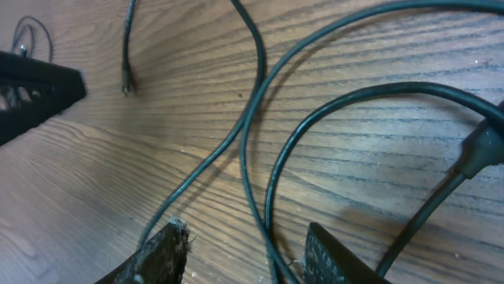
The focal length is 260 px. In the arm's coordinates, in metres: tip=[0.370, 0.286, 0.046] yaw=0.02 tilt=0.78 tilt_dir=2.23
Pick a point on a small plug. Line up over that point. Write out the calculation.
Small plug: at (482, 155)
Where the gripper would land: (299, 219)
Offset right in the picture ≈ 0.078 m
Offset up in the picture ≈ 0.030 m
Picture right, in the arm's axes = (cos(yaw), sin(yaw)) = (cos(0.02), sin(0.02)) = (1.000, 0.020)
Picture up, in the arm's axes = (-sin(yaw), cos(yaw)) = (-0.020, 1.000)
Move = offset right * picture right + offset up * picture up = 0.078 * (1.000, 0.020) + 0.030 * (-0.020, 1.000) = (0.077, 0.032) m
Target = tip + move = (0.370, 0.286) + (0.077, 0.032) = (0.447, 0.318) m
Distance to move = sqrt(0.077^2 + 0.032^2) = 0.083 m
Lined up before the move (within 0.02 m)? 0.083 >= 0.02, so no
